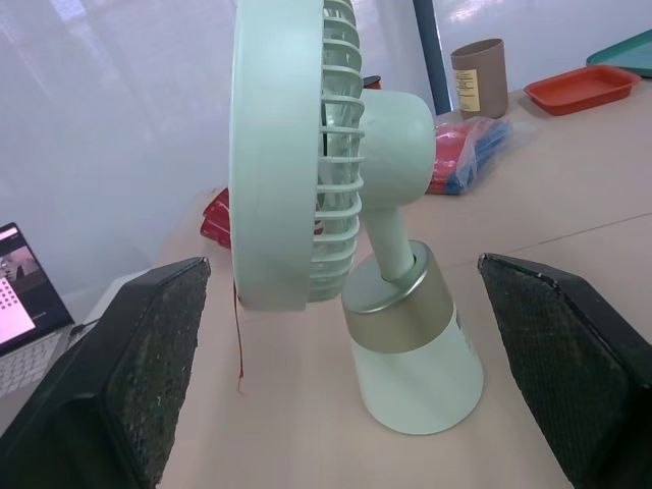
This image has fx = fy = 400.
Q1. Measure how far the point at (x=458, y=132) and the point at (x=276, y=332) are from each other. Answer in inches. Return JSON.
A1. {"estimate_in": 13.2}

Q2. camera to the point at (x=374, y=346) longer than camera to the point at (x=276, y=332)? Return JSON.
A2. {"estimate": false}

Q3. Could you estimate how far the point at (x=39, y=339) is from the camera, in inches? Return JSON.
A3. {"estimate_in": 27.7}

Q4. From this vantage point, how far off is the point at (x=458, y=132), in inches? Return JSON.
A4. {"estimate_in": 19.5}

Q5. Which is farther away in this picture, the point at (x=499, y=138) or the point at (x=400, y=408)? Return JSON.
A5. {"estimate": "point at (x=499, y=138)"}

Q6. For this image, determine the depth of the point at (x=328, y=257). Answer in inches. Return JSON.
A6. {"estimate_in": 4.8}

